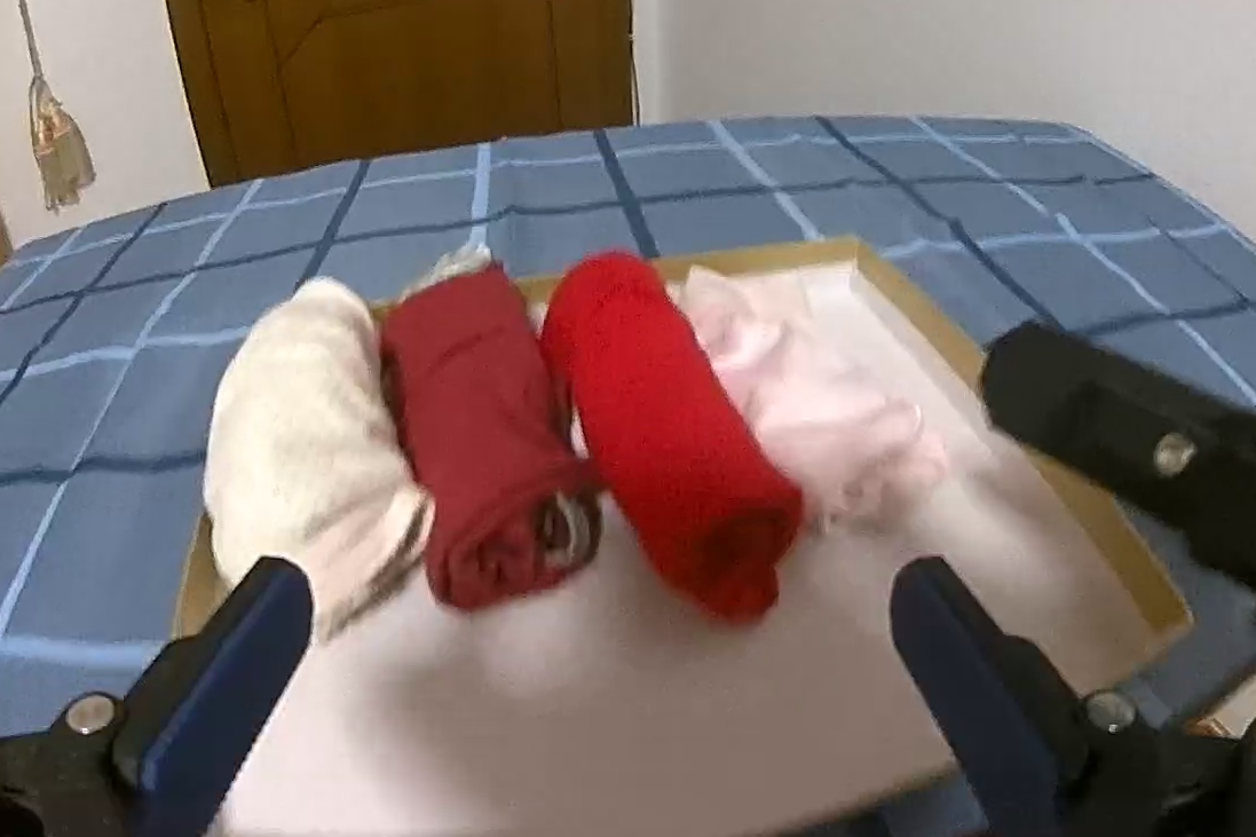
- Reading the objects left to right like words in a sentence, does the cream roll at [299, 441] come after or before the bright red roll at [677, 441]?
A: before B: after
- A
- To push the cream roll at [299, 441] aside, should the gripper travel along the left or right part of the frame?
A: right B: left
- B
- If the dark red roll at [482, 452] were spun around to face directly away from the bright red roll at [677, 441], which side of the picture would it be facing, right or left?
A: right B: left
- B
